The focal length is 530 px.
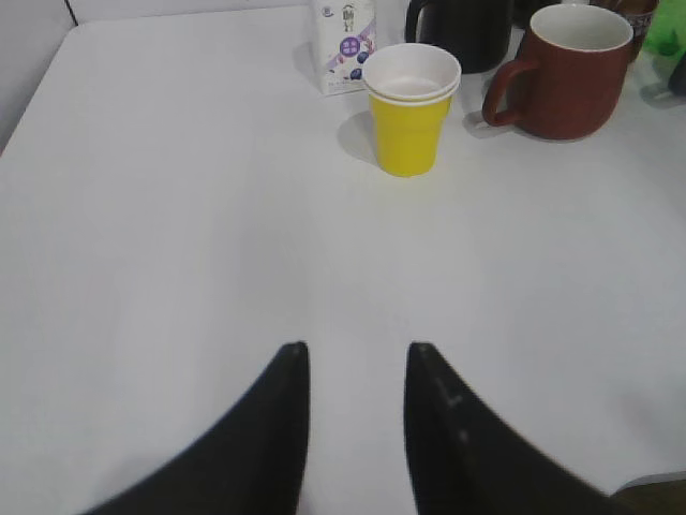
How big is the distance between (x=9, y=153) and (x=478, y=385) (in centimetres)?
43.6

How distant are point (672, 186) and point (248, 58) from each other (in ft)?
1.356

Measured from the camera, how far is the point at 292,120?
485mm

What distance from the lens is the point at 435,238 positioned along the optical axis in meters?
0.378

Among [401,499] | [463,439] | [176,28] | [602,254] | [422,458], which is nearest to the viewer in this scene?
[463,439]

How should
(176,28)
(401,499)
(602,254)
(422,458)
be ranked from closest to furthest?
(422,458), (401,499), (602,254), (176,28)

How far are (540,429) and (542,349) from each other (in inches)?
1.97

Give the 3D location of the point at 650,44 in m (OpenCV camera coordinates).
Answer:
(0.308, -0.196, 0.533)

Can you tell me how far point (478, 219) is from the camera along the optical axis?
389 mm

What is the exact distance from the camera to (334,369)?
31.3 centimetres

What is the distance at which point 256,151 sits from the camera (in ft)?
1.494

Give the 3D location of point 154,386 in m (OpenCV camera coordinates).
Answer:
(-0.110, 0.086, 0.311)

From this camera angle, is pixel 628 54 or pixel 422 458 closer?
pixel 422 458

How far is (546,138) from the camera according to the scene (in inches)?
17.69

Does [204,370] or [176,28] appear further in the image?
[176,28]

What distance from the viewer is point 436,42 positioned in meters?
0.514

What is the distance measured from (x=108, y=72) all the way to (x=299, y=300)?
0.367m

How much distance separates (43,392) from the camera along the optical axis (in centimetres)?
31.2

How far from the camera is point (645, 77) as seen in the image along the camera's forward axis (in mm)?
505

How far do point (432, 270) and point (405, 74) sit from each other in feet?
0.528

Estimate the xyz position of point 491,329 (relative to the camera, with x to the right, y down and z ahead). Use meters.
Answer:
(0.091, 0.055, 0.325)

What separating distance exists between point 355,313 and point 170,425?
0.125 metres

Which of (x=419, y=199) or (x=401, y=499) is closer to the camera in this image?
(x=401, y=499)
